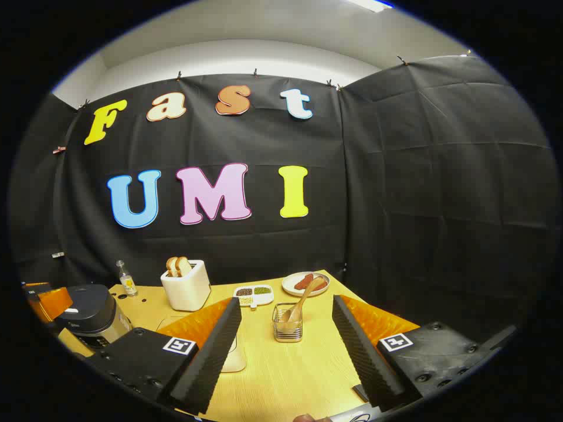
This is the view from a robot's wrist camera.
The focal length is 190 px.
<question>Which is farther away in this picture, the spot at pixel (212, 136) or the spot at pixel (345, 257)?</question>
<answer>The spot at pixel (345, 257).</answer>
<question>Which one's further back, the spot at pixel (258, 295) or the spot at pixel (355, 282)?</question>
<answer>The spot at pixel (355, 282).</answer>
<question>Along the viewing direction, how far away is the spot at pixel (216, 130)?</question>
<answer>0.918 m.</answer>
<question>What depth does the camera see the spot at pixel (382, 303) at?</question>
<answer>0.876 m.</answer>
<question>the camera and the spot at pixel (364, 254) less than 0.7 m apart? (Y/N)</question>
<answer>N.</answer>
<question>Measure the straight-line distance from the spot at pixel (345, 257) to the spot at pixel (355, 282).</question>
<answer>0.215 m.</answer>
